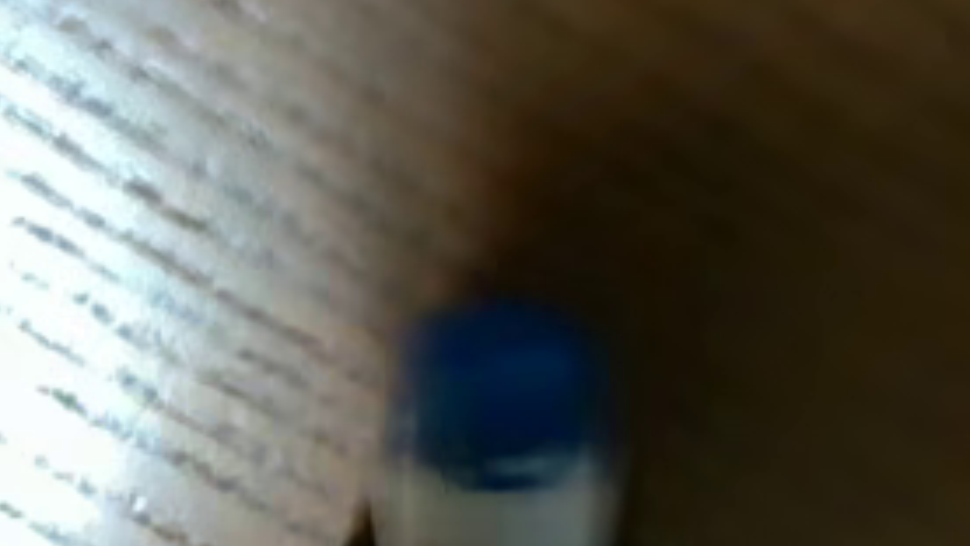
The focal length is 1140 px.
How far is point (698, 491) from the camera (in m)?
0.095
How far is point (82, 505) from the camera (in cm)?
9.4
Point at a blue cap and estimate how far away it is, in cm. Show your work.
Location: (502, 418)
Edges: (404, 395), (604, 395)
Apparent size = 604 − 404 = 200 px
True size ≈ 1.4 cm
Depth = focal length × true size / apparent size = 1140 × 1.4 / 200 = 8.0 cm
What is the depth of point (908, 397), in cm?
9.2
